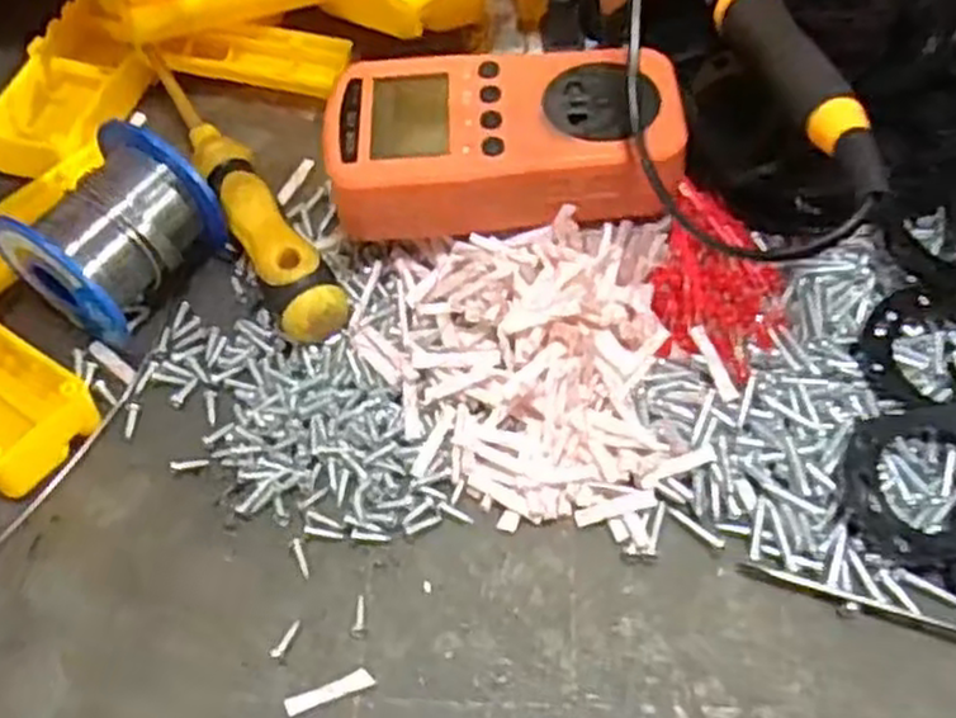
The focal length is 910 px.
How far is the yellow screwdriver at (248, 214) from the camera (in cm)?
38.0
